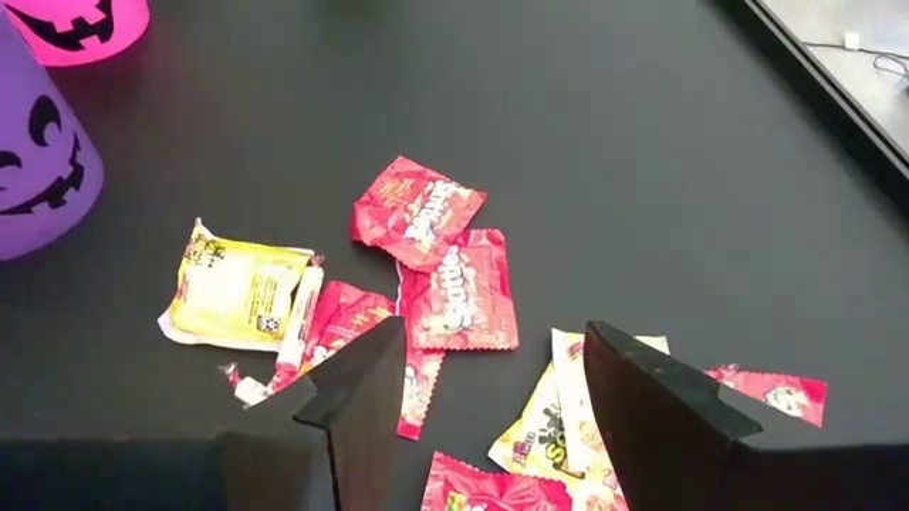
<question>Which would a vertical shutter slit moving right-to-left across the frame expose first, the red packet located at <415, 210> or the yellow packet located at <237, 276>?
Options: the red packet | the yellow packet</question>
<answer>the red packet</answer>
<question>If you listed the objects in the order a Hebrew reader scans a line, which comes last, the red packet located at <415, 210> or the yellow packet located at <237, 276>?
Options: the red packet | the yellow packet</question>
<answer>the yellow packet</answer>
